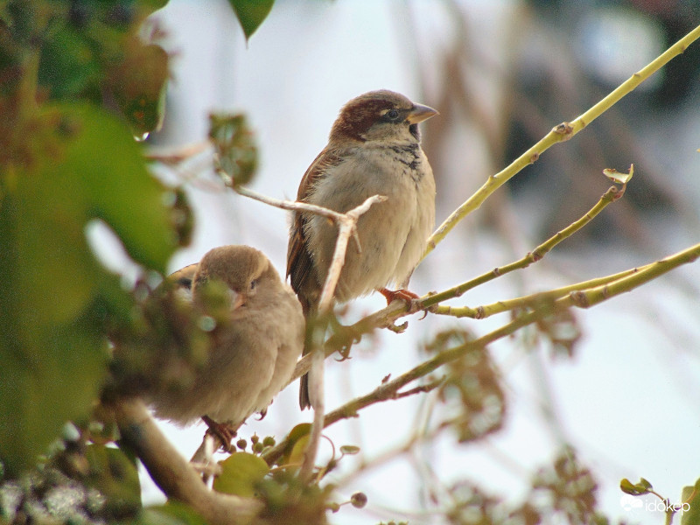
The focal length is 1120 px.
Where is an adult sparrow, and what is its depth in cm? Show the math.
Location: (360, 177)
Opposite edges: (303, 408), (397, 93)
Size in the image = √((397 − 303)² + (408 − 93)²) = 329 px
Actual size ≈ 12.7 cm
Depth = focal length × actual size ÷ size in the image = 1120 × 12.7 ÷ 329 = 43.2 cm
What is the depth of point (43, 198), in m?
0.204
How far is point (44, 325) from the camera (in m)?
0.206
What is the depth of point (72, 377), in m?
0.207
